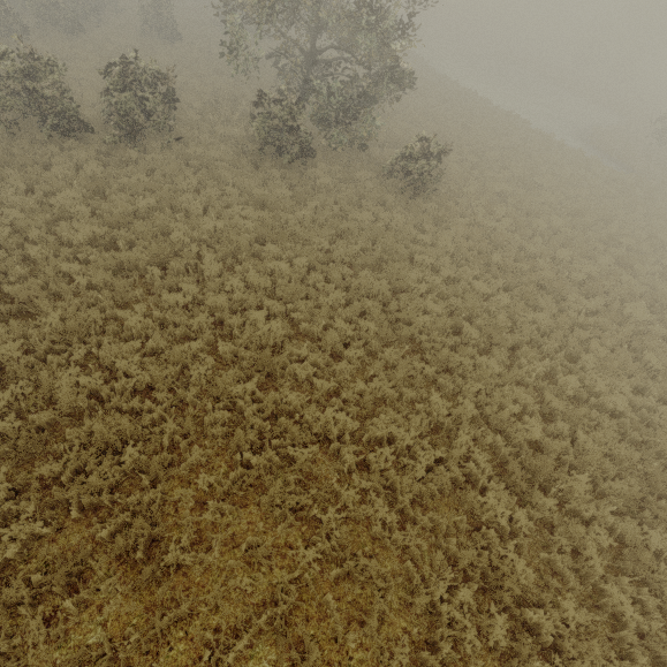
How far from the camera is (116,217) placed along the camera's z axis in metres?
10.3

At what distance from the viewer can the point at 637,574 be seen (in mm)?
6769

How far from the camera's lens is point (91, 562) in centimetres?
522

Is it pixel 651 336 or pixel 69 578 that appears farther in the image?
pixel 651 336

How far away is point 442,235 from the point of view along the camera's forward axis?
13726 millimetres

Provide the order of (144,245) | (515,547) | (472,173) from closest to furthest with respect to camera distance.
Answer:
(515,547) < (144,245) < (472,173)

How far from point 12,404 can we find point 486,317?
11578 mm

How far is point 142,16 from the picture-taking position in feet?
81.5

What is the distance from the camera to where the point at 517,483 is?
726cm

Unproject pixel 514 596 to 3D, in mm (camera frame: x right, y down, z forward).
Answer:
(3048, 4434, 6227)

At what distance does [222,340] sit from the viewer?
8835mm

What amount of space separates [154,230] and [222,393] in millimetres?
6226

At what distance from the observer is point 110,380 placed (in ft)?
24.6

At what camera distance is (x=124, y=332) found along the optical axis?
801 cm

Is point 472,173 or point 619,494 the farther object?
point 472,173

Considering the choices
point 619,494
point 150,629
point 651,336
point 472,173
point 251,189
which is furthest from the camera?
point 472,173

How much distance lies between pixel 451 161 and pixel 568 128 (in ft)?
73.7

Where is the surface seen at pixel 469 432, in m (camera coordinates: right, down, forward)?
(3.00, 2.19, 8.20)

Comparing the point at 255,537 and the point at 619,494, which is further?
the point at 619,494

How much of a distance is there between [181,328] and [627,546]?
10.3 m

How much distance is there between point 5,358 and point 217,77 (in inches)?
853

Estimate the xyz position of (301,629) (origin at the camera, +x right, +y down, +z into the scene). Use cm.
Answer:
(-48, 434, 533)
